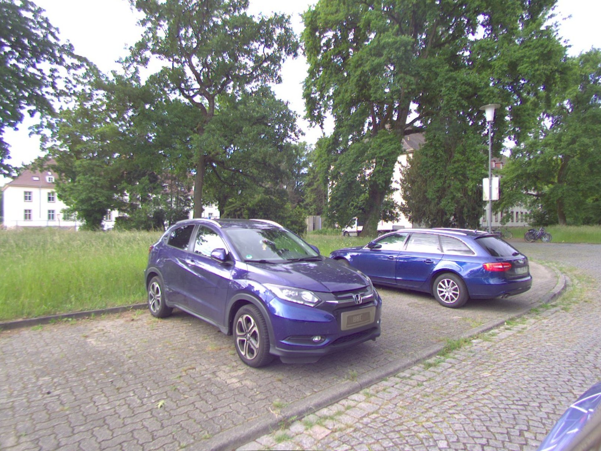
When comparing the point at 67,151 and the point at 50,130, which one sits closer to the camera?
the point at 67,151

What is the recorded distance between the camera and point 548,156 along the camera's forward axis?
47450 millimetres

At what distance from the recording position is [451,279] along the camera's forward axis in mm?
7305

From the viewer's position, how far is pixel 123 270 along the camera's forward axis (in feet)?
23.4

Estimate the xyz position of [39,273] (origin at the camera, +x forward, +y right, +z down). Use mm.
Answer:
(6544, -4735, 842)

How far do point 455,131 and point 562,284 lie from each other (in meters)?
14.9

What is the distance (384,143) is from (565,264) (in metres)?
11.2

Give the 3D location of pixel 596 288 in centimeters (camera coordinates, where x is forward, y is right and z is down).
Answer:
(937, 713, 146)

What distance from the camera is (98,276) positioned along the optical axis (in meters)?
6.91

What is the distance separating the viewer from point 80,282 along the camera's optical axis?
649 centimetres

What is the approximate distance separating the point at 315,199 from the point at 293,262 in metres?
65.0

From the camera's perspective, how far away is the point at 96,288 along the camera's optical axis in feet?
21.4

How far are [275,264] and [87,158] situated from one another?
5231 cm

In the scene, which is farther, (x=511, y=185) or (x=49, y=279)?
(x=511, y=185)

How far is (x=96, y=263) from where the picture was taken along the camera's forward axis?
7675 mm

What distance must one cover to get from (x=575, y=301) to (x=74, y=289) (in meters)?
9.82

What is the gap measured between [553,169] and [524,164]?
417cm

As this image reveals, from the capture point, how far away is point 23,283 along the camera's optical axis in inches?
235

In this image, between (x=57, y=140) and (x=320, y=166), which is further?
(x=57, y=140)

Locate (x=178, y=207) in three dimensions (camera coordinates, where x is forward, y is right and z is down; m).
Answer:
(43.43, -14.44, -2.06)

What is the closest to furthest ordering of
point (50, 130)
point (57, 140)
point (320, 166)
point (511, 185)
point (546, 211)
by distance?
point (320, 166), point (57, 140), point (50, 130), point (511, 185), point (546, 211)

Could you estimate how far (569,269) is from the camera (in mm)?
13012

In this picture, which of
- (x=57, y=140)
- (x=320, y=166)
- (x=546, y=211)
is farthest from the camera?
(x=546, y=211)
